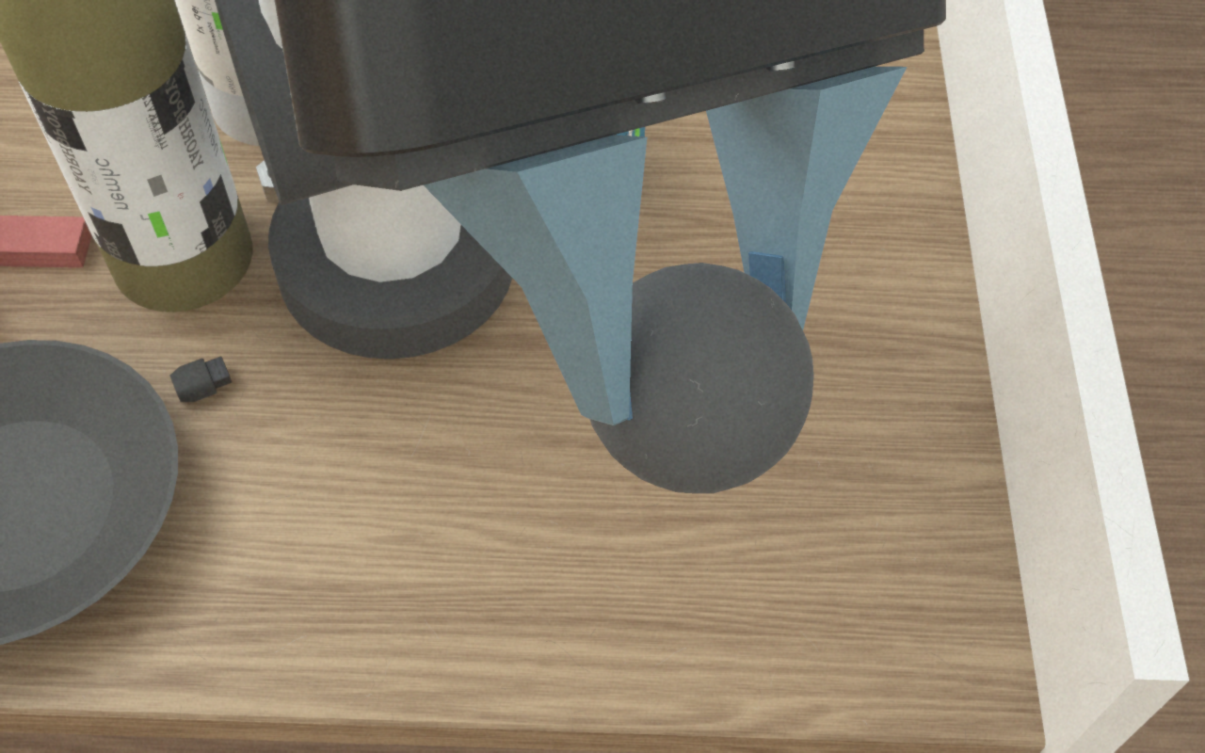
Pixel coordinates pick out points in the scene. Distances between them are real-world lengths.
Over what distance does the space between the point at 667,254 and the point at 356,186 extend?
0.627 ft

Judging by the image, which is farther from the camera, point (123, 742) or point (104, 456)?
point (123, 742)

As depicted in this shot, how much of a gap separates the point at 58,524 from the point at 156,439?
0.060 m

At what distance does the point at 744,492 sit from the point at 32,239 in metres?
0.402

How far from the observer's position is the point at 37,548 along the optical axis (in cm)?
64.0

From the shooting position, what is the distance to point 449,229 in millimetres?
688

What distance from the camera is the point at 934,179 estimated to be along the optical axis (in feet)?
2.552

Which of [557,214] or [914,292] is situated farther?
[914,292]

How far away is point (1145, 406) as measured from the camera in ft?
5.843

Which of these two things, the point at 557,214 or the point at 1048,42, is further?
the point at 1048,42

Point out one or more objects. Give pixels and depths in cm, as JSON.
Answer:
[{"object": "plug", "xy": [200, 378], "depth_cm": 68.3}]

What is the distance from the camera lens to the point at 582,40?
0.675ft

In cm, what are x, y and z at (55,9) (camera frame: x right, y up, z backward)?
(-22.4, 15.0, -55.5)

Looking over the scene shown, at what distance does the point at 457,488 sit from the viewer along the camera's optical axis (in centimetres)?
66.5

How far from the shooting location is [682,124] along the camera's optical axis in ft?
2.620

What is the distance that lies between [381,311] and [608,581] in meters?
0.177

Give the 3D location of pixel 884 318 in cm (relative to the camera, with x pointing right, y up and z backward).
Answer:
(15.0, 3.1, -72.4)

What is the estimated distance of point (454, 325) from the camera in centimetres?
69.4
